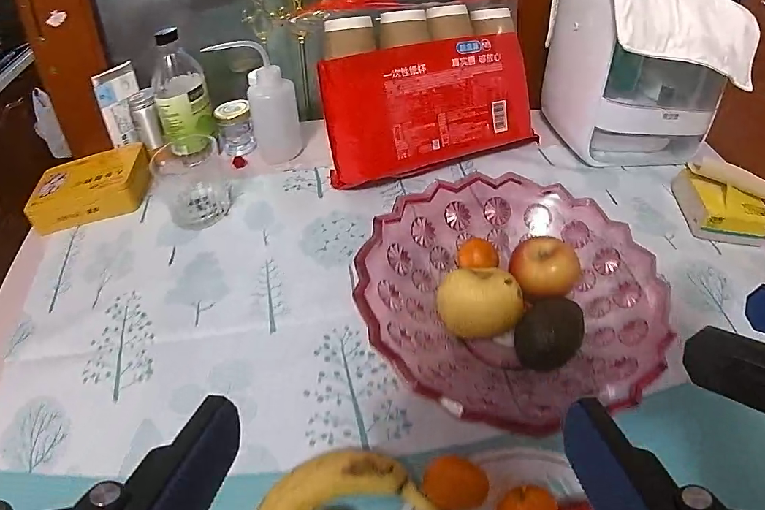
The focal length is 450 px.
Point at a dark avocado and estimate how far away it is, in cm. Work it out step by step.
Pixel: (549, 332)
Endpoints: (549, 297), (549, 371)
Apparent span = 371 - 297 = 74 px
Real span ≈ 6.1 cm
Depth = focal length × real span / apparent span = 450 × 6.1 / 74 = 37.1 cm
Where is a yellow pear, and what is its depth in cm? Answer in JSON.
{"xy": [479, 302], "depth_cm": 35.6}
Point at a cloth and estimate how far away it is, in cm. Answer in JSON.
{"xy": [674, 13], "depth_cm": 39.4}
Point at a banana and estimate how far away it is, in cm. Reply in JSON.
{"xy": [311, 495], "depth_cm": 28.1}
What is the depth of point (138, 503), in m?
0.07
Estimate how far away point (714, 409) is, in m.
0.34
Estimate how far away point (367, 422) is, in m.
0.35
